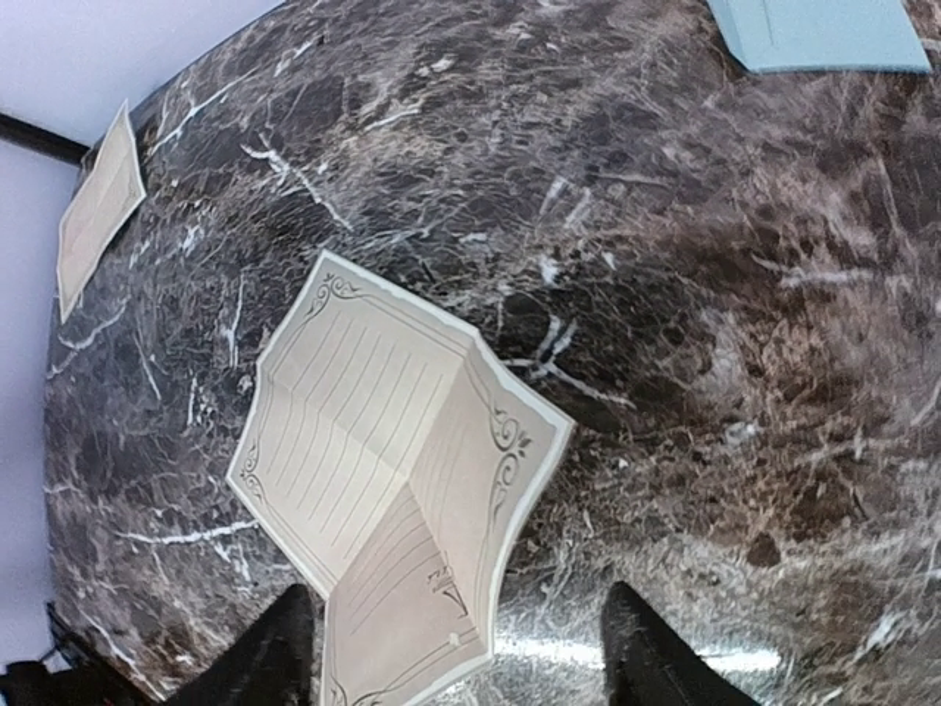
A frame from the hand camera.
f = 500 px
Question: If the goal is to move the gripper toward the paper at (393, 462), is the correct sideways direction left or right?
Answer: Left

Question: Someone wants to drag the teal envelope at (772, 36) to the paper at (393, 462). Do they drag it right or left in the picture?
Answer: Left

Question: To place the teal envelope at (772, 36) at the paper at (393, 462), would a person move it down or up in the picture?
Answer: Down

